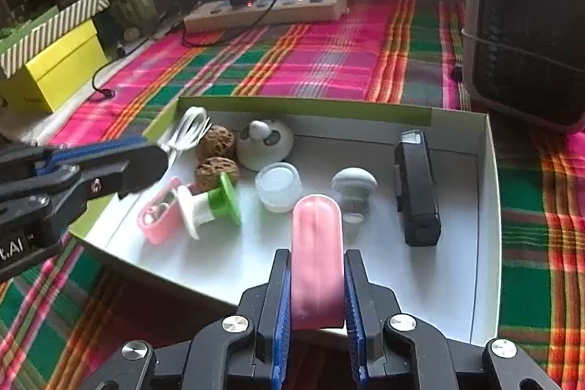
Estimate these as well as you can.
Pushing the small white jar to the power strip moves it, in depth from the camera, farther
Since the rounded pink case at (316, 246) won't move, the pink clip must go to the right in the image to meet it.
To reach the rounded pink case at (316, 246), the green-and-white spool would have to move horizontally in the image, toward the right.
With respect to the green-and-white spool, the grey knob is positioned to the right in the frame.
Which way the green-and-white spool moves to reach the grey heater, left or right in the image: right.
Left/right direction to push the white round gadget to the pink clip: left.
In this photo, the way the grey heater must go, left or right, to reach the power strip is left.
